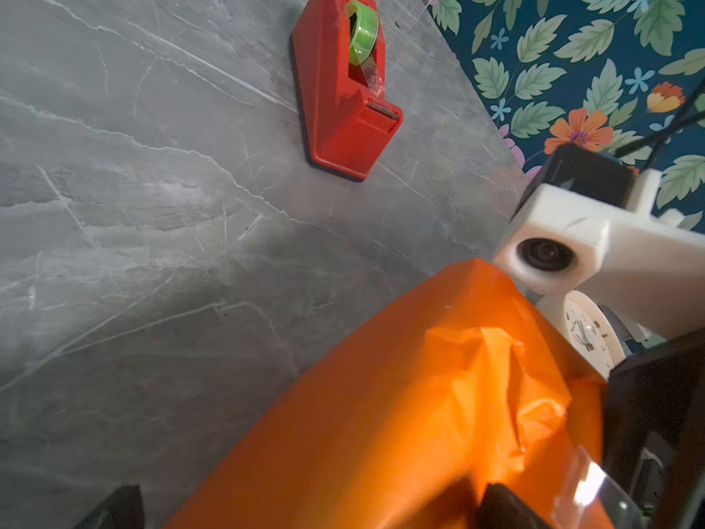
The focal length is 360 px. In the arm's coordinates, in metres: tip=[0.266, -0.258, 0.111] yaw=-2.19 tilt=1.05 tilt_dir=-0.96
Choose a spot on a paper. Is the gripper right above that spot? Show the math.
Paper: pixel (349, 449)
Where the gripper would land: (310, 511)
Error right in the picture ≈ 0.005 m
Error up in the picture ≈ 0.013 m
Picture right, in the arm's axes = (cos(yaw), sin(yaw)) = (cos(-2.19), sin(-2.19)) = (-0.580, -0.814)
Picture up, in the arm's axes = (-sin(yaw), cos(yaw)) = (0.814, -0.580)
Move = error right * picture right + error up * picture up = 0.005 * (-0.580, -0.814) + 0.013 * (0.814, -0.580) = (0.008, -0.012) m
Target = tip + move = (0.266, -0.258) + (0.008, -0.012) = (0.274, -0.270) m
Length of the move = sqrt(0.008^2 + (-0.012)^2) = 0.014 m
Lined up (within 0.02 m)? 0.014 < 0.02, so yes
